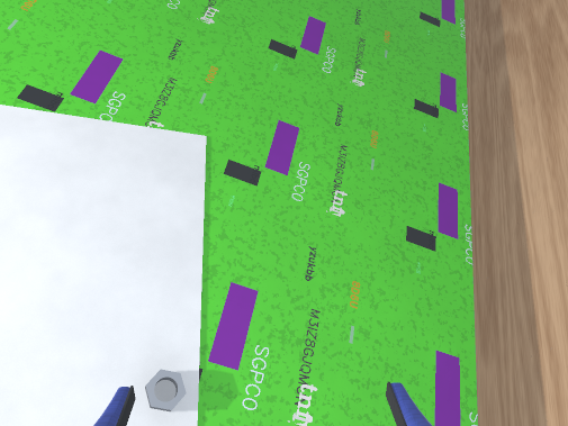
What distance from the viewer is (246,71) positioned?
49.9 cm

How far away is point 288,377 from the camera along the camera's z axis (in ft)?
1.117

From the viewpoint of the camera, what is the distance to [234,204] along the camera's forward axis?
405 millimetres

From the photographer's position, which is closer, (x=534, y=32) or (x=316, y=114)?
(x=316, y=114)

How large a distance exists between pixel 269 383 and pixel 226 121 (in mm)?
268

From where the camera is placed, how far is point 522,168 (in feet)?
2.048

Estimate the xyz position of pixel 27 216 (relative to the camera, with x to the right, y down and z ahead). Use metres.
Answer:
(-0.210, 0.003, 0.333)

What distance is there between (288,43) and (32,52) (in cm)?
29.5

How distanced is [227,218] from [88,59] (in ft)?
0.744

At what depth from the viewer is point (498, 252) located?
605mm

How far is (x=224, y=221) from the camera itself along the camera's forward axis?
1.285 ft

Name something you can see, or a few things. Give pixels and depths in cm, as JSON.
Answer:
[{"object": "nut", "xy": [171, 378], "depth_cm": 29.7}]

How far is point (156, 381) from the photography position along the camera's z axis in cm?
29.2

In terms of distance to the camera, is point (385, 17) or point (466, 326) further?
point (385, 17)

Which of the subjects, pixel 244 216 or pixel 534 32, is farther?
pixel 534 32

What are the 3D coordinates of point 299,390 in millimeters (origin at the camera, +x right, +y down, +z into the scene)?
(12, 145, 338)

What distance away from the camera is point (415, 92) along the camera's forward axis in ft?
1.908

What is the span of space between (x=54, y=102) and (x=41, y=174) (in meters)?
0.084
